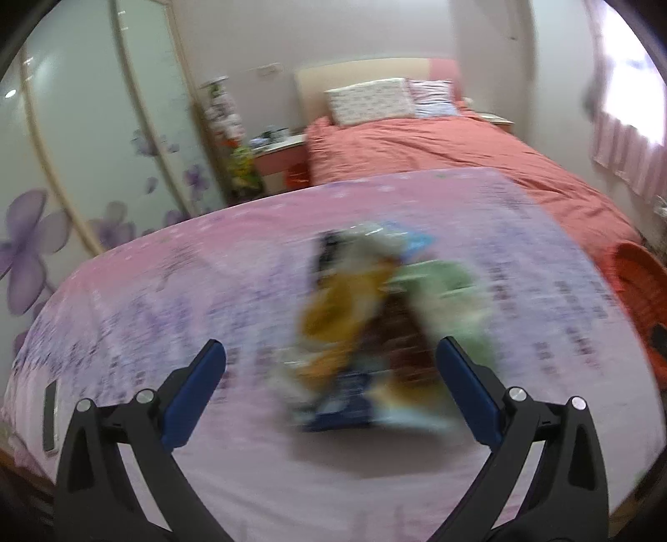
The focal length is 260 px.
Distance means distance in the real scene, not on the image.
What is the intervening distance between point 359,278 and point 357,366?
64mm

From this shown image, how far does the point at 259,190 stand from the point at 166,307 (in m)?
2.020

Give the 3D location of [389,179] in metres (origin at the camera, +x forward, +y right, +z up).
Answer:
(0.434, 0.103, 0.168)

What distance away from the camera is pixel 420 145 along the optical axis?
1269 mm

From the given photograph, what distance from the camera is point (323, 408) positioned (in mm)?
160

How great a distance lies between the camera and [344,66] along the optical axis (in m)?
1.601

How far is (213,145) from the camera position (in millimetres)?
1887

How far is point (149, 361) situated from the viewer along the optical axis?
23.4 cm

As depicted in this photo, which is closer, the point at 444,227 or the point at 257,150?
the point at 444,227

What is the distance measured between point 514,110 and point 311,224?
3.150 metres

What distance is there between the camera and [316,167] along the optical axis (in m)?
1.343

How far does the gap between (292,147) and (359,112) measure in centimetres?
58.9

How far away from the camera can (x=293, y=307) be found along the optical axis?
0.263m

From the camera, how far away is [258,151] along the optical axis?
1.794 m

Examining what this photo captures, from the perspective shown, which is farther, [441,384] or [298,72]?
[298,72]

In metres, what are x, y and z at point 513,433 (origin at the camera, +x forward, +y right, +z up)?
(0.046, 0.049, -0.044)

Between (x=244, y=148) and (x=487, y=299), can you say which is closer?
(x=487, y=299)

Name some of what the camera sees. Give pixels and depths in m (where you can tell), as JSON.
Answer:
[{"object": "table", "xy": [166, 267], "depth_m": 0.369}, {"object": "flat dark strip", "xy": [50, 410]}]
